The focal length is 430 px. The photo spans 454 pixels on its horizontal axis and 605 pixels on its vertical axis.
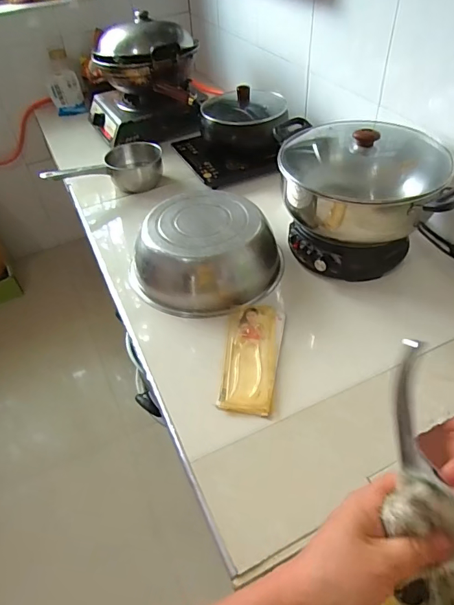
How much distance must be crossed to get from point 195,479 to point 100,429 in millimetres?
1260

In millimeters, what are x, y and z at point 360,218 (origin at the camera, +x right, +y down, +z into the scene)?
(254, -161, 830)

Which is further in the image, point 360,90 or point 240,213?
point 360,90

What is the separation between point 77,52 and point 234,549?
1.823 meters

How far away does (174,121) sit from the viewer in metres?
1.522

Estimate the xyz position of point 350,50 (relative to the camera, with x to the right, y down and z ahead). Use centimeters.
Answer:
(31.5, -64.4, 110.3)

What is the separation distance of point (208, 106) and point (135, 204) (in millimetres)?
373

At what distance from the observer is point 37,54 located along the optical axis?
5.825 ft

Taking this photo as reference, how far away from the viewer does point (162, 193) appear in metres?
1.344

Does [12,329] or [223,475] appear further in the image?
[12,329]

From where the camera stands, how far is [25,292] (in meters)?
2.030

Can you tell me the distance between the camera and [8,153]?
6.102 feet

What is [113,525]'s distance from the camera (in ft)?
5.787

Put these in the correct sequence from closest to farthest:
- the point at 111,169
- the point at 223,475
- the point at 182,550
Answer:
the point at 223,475
the point at 111,169
the point at 182,550

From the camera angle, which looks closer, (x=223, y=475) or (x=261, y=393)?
(x=223, y=475)

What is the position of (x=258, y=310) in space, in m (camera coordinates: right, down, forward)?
(0.063, 0.016, 0.891)

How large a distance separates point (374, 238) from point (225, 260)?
0.301m

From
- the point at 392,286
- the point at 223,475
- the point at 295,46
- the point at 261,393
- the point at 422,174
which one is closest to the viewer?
the point at 223,475

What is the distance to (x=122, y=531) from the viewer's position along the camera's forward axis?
5.782 ft

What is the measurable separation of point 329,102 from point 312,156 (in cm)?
25.9

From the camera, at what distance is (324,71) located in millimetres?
1214

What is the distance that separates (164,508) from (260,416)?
125.2 cm

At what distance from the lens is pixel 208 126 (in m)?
1.240
